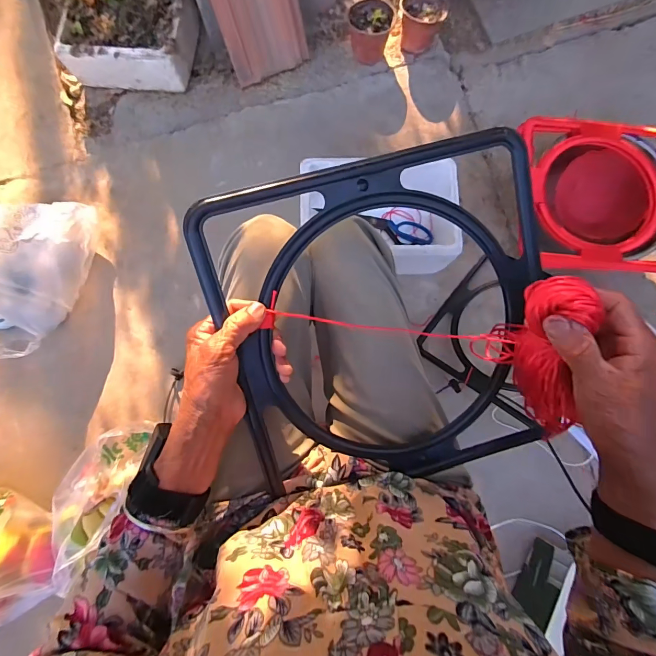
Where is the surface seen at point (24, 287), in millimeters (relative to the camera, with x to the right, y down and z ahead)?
(-646, -85, 798)

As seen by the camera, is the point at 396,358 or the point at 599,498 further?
the point at 396,358

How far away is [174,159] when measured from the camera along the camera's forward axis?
96.0 cm

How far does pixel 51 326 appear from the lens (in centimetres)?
85.9

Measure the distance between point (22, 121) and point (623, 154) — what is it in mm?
1490

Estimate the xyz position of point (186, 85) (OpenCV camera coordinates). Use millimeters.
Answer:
(-382, -655, 1010)

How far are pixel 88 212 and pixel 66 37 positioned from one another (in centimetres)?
48.4

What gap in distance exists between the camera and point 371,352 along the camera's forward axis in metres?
0.424

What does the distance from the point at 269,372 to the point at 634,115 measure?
1270 millimetres

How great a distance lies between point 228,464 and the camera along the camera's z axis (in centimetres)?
39.8

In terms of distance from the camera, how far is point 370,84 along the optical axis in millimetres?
995

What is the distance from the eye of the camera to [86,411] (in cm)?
87.5

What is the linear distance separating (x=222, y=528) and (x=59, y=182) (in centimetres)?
100.7

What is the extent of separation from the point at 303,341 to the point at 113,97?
1021 mm

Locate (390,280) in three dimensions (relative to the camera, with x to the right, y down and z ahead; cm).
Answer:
(7.6, -5.7, 45.4)

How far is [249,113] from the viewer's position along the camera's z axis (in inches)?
38.05

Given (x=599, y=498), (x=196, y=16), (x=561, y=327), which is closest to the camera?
(x=561, y=327)

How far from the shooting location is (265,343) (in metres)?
0.356

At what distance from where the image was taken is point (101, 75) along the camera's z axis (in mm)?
981

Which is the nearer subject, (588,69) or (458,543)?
(458,543)

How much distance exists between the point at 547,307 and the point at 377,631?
0.245 m

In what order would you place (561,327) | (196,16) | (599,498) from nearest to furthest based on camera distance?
1. (561,327)
2. (599,498)
3. (196,16)
